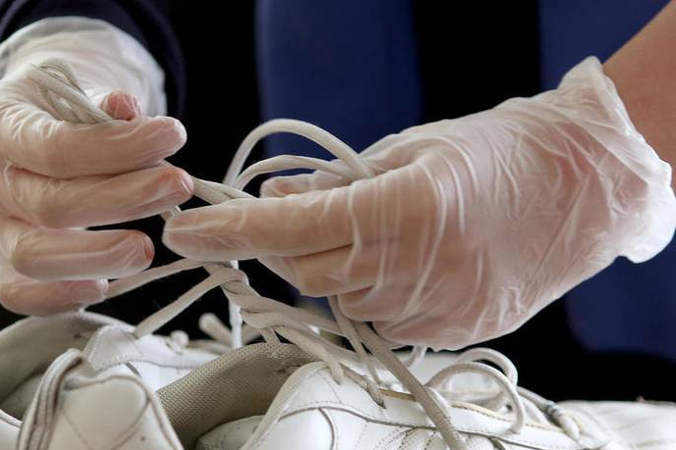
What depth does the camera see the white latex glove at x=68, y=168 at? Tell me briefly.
Roughly 42.2 centimeters from the viewpoint.

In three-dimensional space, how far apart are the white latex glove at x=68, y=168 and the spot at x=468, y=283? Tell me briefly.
Around 15.2 centimeters.

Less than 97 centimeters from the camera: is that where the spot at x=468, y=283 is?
Yes.

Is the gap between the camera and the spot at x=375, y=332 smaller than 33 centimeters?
No.

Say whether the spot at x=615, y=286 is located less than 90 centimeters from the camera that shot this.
Yes.

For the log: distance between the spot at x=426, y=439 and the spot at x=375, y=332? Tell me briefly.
Roughly 4.6 centimeters.

